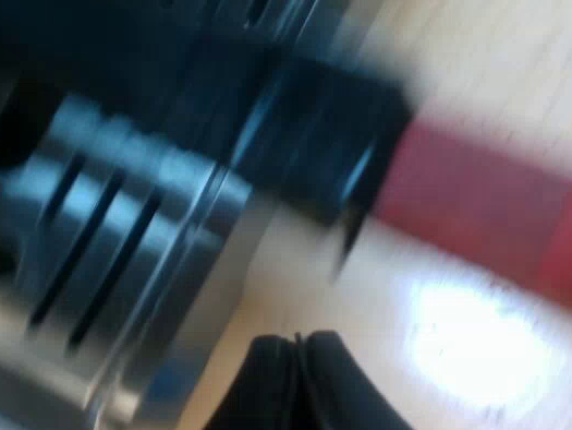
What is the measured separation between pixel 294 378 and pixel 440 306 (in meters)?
0.178

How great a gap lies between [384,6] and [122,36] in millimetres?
117

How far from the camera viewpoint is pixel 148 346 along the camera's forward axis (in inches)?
8.51

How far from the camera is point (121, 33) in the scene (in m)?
0.233

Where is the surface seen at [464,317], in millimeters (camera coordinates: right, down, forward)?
(71, 41, 265)

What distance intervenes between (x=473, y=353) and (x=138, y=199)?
0.469 ft

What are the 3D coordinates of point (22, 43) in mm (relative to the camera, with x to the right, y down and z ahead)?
(-93, -60, 235)

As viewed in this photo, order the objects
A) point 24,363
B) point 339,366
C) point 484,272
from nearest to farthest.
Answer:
point 339,366, point 24,363, point 484,272

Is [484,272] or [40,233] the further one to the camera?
[484,272]

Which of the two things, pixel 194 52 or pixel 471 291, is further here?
pixel 471 291

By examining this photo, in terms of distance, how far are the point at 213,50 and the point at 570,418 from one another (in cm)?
19.2

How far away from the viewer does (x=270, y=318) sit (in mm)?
270

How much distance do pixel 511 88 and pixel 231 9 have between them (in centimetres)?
12.4

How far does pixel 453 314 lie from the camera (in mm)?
265

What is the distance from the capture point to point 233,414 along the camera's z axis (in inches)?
3.40

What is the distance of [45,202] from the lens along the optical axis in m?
0.224

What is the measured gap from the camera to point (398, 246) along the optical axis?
0.272 meters

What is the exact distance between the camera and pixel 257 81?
8.94 inches

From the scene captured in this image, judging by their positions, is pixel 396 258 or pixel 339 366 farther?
pixel 396 258

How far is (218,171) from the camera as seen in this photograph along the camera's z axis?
0.731ft

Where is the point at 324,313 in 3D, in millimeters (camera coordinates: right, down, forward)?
(16, 40, 269)

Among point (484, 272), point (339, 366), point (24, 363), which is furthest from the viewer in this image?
point (484, 272)
